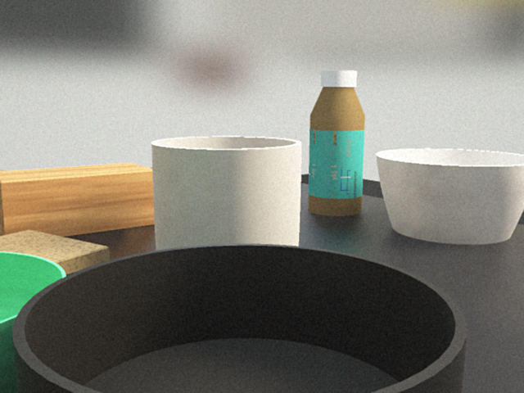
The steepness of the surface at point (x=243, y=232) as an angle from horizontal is 89°.
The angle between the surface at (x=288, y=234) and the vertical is 1°.
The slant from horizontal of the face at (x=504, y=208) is 74°.
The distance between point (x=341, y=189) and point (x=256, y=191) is 166 millimetres.
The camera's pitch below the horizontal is 10°.
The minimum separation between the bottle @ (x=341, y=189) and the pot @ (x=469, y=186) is 25 millimetres.
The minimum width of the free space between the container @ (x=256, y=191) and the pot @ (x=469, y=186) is 72 millimetres.
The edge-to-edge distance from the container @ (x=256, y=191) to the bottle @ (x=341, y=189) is 85 millimetres.
